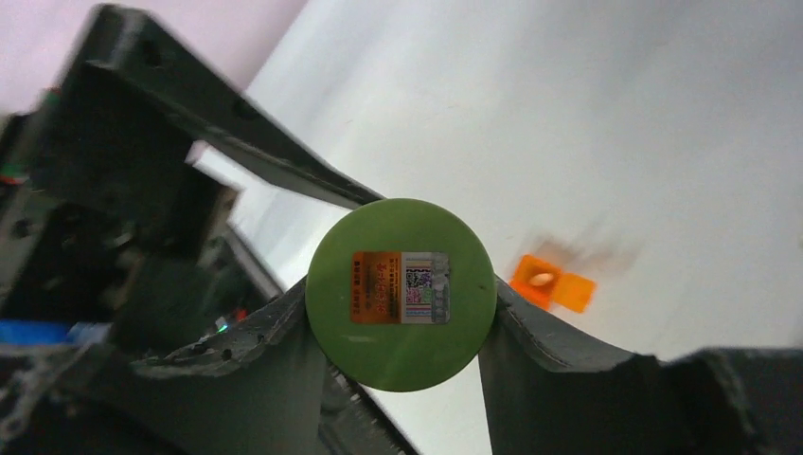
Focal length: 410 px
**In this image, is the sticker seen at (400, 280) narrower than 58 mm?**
Yes

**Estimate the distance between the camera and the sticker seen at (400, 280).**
Approximately 103 mm

